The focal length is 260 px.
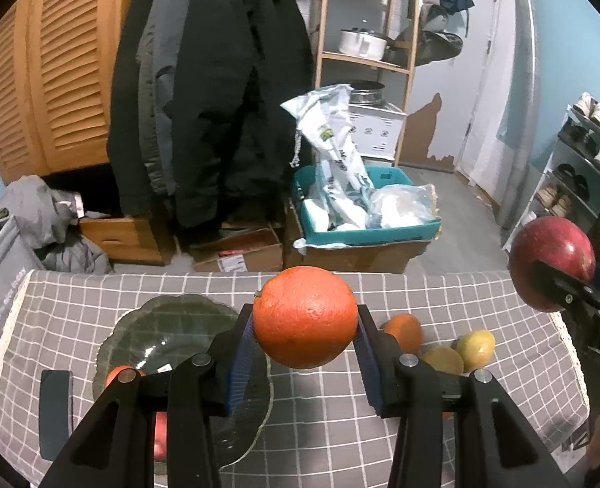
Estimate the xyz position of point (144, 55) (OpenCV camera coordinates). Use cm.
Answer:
(-32.3, -38.7, 35.4)

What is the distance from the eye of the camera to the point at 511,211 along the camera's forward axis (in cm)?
118.6

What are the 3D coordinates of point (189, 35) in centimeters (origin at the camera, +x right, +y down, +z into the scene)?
(-21.7, -40.5, 34.8)

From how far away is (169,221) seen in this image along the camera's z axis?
0.832 metres

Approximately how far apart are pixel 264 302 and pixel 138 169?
1.924 feet

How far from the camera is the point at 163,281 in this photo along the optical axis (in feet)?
1.240

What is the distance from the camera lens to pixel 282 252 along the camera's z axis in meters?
0.787

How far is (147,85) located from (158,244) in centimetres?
54.1

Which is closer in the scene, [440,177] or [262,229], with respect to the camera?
[262,229]

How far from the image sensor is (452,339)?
1.171 ft

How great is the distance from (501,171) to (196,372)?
1.974m

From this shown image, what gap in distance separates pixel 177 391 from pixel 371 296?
0.374 m

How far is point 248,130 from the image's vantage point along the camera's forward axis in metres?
0.582

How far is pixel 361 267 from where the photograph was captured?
2.093ft

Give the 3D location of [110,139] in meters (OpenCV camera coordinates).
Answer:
(-0.452, -0.249, 0.460)

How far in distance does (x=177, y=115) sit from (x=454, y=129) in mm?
1830

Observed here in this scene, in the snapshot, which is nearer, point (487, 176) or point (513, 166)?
point (513, 166)

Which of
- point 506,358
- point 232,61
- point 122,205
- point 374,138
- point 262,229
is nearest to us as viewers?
point 506,358

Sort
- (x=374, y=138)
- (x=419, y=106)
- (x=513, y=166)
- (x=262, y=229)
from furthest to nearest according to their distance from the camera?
(x=419, y=106) > (x=513, y=166) > (x=262, y=229) > (x=374, y=138)

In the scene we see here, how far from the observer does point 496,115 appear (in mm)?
1231

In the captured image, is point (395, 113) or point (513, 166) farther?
point (513, 166)

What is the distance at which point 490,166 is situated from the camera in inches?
55.45

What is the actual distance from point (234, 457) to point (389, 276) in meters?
0.350
